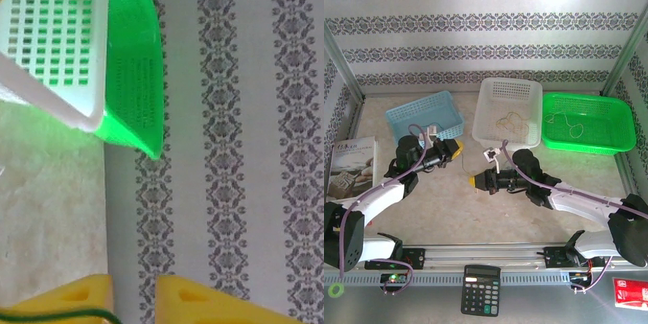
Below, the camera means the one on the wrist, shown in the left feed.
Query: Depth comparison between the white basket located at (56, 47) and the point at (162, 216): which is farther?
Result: My answer is the point at (162, 216).
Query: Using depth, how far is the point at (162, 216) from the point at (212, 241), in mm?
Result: ~101 mm
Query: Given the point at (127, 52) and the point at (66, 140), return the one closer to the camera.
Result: The point at (66, 140), it seems.
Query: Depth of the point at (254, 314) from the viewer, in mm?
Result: I'd say 75 mm.
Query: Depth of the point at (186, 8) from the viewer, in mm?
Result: I'd say 780 mm.
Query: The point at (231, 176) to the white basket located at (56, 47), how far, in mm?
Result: My estimate is 464 mm.
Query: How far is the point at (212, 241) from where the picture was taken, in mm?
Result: Looks like 766 mm.
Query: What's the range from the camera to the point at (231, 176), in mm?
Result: Looks like 763 mm.
